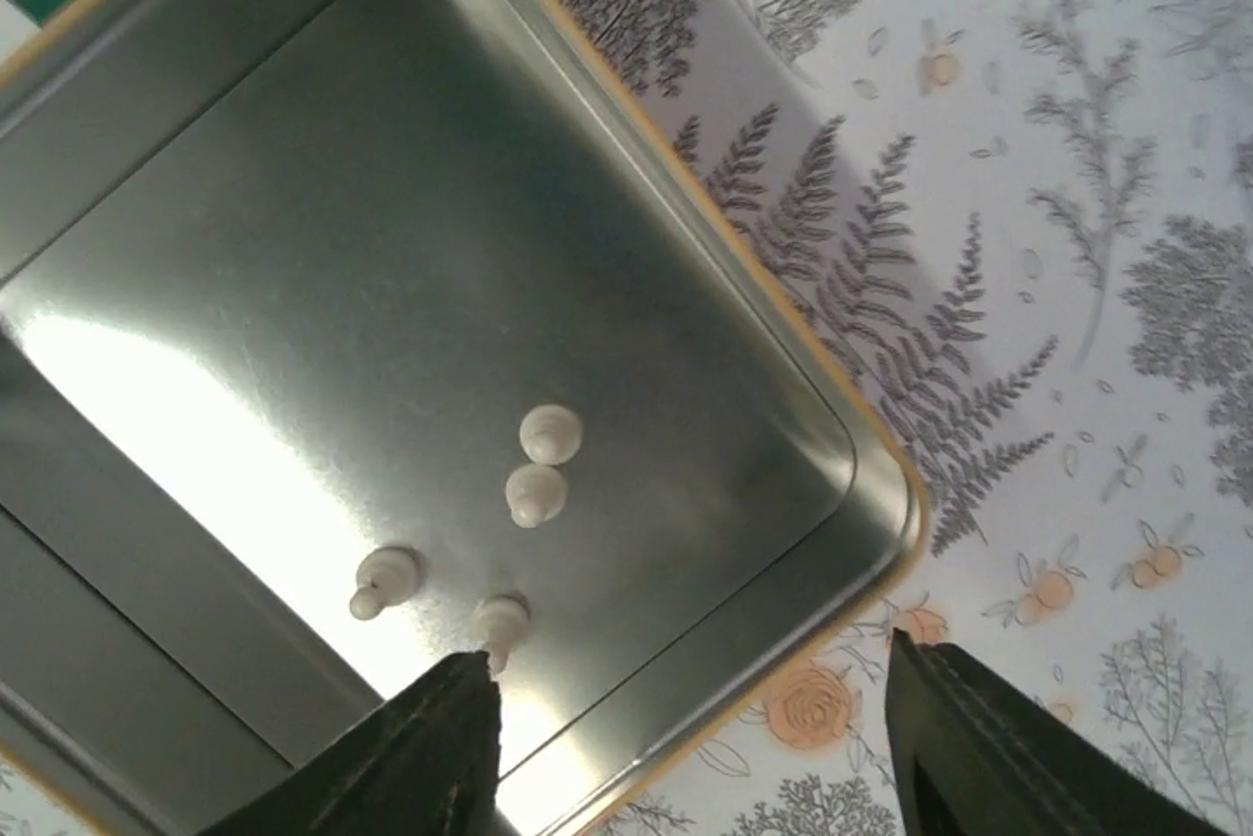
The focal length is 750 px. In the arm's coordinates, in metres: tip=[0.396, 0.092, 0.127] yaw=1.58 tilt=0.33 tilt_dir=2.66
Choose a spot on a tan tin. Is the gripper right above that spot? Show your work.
Tan tin: pixel (268, 229)
Going straight down, the gripper lands at: (649, 486)
Gap right in the image ≈ -0.093 m
Gap up in the image ≈ 0.070 m
Image right, in the arm's axes = (cos(yaw), sin(yaw)) = (cos(1.58), sin(1.58)) = (-0.009, 1.000)
Image up, in the arm's axes = (-sin(yaw), cos(yaw)) = (-1.000, -0.009)
Move = gap right · image right + gap up · image up = -0.093 · (-0.009, 1.000) + 0.070 · (-1.000, -0.009) = (-0.069, -0.094) m
Target = tip + move = (0.396, 0.092) + (-0.069, -0.094) = (0.327, -0.002) m
Distance to move = √((-0.069)² + (-0.094)²) = 0.117 m
Lined up (within 0.02 m)? 0.117 ≥ 0.02, so no
